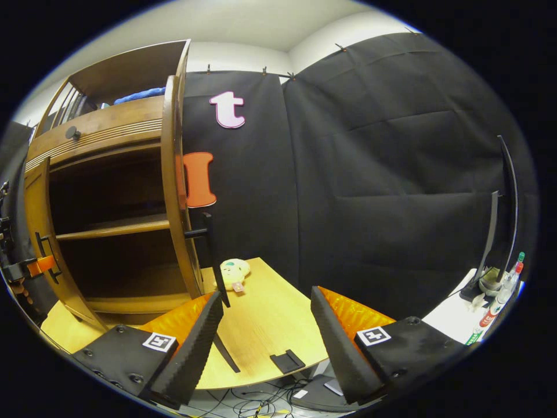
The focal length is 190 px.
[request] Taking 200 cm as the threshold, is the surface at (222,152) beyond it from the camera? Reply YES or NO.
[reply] NO.
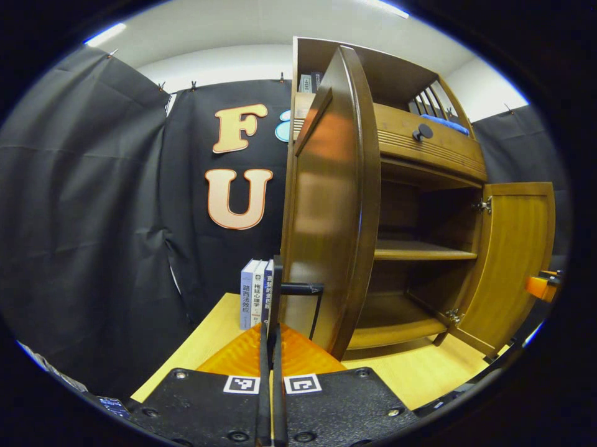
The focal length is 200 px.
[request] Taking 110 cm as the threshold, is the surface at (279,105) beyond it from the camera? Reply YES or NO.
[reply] NO.
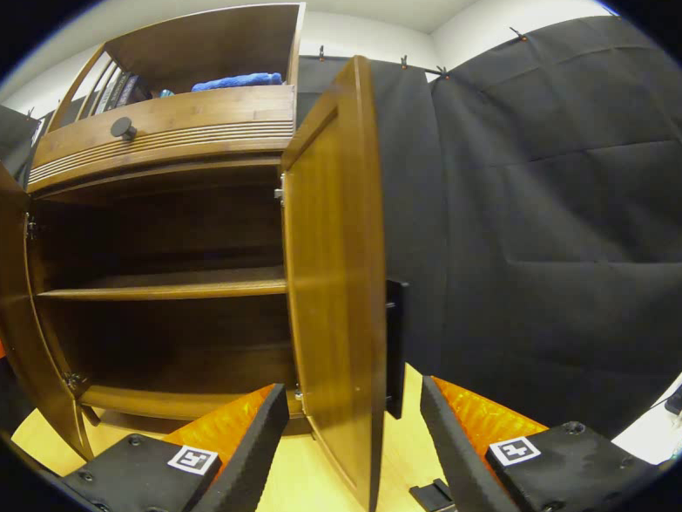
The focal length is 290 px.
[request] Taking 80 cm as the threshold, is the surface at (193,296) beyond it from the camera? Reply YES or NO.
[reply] NO.
